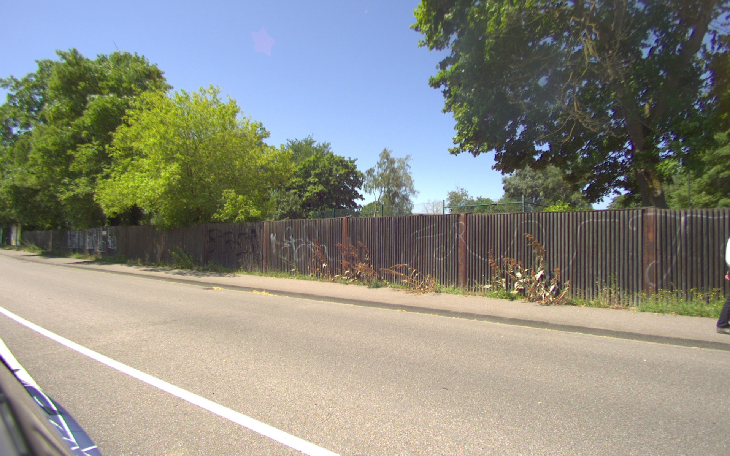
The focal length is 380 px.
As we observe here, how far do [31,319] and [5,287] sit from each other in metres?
7.14

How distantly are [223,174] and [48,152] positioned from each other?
462 inches

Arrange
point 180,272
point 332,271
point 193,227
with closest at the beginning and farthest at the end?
point 332,271, point 180,272, point 193,227

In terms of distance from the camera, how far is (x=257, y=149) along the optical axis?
19032 millimetres

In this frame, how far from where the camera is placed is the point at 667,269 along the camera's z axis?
7627mm

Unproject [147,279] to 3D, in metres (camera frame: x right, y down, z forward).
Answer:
(-8.37, 2.03, 15.00)

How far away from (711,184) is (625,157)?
32.8 metres

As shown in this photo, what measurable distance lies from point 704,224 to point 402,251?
262 inches

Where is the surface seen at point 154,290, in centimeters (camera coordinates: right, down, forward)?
(-629, 191, 1166)

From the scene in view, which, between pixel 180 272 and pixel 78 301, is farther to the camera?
pixel 180 272

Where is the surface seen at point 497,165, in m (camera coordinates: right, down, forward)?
(6.66, -2.86, 18.32)

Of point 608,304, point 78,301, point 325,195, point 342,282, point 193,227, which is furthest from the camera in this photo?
point 325,195

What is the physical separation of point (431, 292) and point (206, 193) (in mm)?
12242

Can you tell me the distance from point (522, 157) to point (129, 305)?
611 inches

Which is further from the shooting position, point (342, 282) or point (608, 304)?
point (342, 282)

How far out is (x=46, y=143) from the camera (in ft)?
67.8

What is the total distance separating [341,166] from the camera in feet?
219

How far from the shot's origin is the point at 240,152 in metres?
18.0

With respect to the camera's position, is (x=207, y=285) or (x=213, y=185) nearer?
(x=207, y=285)

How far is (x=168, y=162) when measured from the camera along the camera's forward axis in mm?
16082

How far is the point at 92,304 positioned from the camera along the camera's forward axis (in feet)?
28.8

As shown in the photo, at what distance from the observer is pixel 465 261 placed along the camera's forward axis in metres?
10.0

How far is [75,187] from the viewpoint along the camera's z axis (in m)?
21.4
